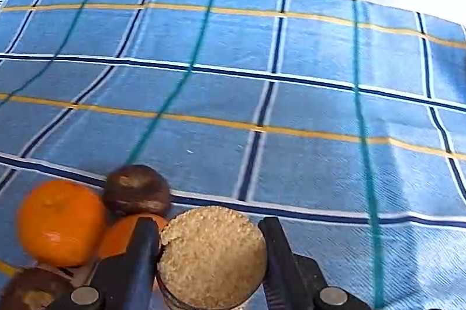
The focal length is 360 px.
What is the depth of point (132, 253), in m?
0.10
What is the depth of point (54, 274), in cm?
14.1
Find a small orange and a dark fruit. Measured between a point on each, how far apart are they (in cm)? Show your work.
Small orange: pixel (59, 218), depth ≈ 15.5 cm
Dark fruit: pixel (134, 190), depth ≈ 18.5 cm
Offset in the image plane ≈ 3.3 cm
Depth offset = 18.5 - 15.5 = 3.0 cm
Straight-line distance = sqrt(offset in the image plane^2 + depth offset^2) = sqrt(3.3^2 + 3.0^2) = 4.5 cm
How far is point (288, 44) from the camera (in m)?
0.34
